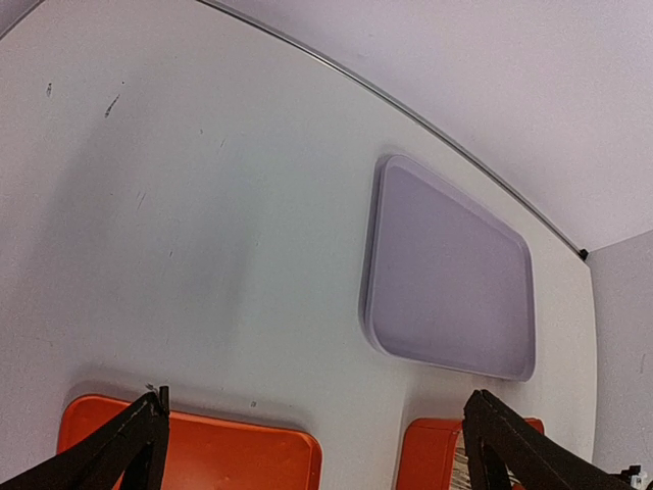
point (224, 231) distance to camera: 0.26 meters
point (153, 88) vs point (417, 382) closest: Point (153, 88)
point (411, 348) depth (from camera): 0.31 meters
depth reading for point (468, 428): 0.09 meters
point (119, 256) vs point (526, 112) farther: Point (526, 112)
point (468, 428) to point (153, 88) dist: 0.32 meters
